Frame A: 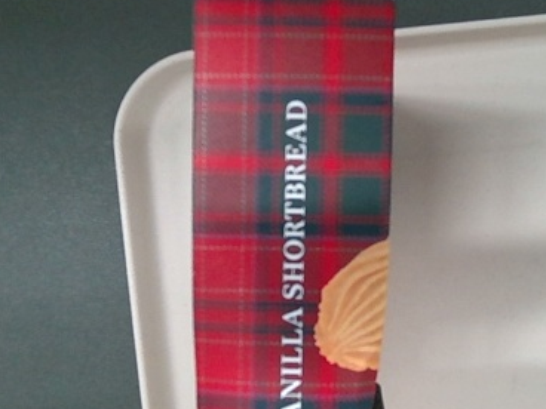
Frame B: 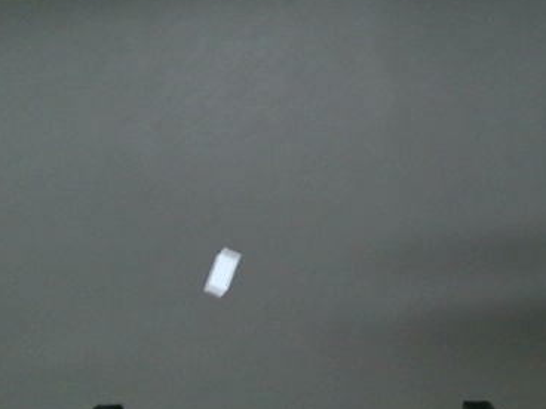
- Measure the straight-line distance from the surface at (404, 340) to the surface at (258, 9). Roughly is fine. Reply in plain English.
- ~31 cm
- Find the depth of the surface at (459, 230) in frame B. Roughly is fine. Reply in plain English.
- 48 cm from the camera.
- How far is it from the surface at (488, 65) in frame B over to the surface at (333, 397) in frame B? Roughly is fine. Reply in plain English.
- Around 32 cm, point to point.
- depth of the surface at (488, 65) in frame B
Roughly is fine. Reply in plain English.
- Close to 46 cm.
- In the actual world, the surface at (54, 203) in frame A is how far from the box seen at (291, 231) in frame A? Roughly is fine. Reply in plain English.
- Around 16 cm.
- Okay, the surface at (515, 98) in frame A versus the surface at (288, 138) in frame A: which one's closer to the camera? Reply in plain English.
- It looks like the surface at (288, 138) in frame A is nearer.
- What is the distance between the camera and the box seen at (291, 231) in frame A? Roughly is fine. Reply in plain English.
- The depth is 12 cm.
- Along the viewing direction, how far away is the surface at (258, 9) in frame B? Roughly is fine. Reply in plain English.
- It's 49 cm away.
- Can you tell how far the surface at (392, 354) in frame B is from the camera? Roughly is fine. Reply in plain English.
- About 51 cm from the camera.
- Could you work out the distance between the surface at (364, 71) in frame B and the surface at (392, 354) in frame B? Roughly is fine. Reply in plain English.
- Roughly 25 cm.
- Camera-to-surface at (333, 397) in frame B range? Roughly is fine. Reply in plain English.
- That's 52 cm.
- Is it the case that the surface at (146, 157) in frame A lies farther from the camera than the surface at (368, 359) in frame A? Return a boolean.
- True
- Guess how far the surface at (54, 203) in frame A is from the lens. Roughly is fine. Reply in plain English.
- Looks like 25 cm.
